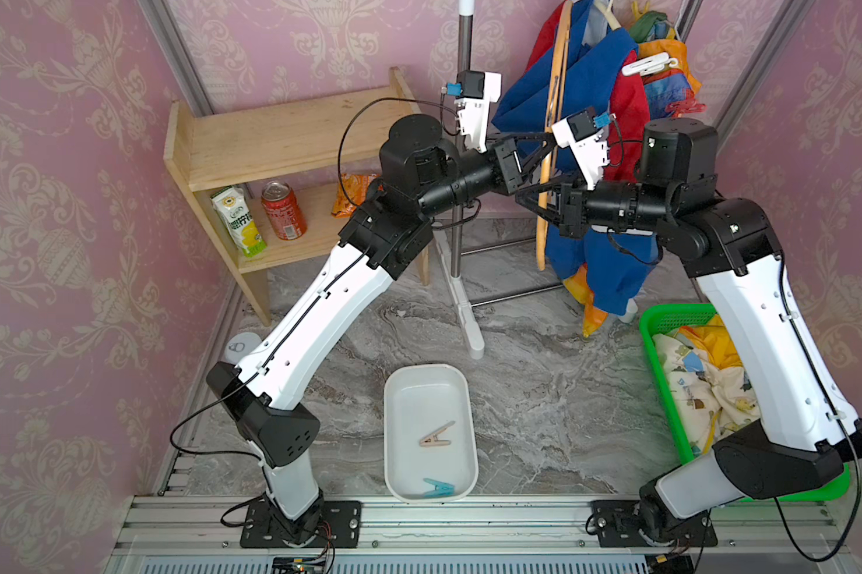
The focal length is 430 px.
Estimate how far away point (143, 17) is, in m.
0.810
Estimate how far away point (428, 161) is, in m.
0.445
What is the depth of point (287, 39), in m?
0.882
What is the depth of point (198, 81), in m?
0.939
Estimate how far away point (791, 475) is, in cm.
40.4
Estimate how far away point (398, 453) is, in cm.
83.3
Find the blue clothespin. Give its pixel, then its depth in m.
(439, 489), 0.787 m
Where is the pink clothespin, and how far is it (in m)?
(431, 439), 0.836 m
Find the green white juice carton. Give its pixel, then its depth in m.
(232, 203), 0.772 m
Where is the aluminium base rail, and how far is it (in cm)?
(460, 545), 74.9 cm
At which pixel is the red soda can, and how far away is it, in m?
(282, 208), 0.819 m
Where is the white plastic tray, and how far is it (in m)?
(431, 431), 0.852 m
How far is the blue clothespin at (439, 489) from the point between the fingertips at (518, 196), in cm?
55.2
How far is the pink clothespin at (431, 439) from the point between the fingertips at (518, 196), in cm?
51.3
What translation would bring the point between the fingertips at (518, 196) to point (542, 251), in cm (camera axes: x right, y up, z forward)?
4.0, -7.5, 3.0
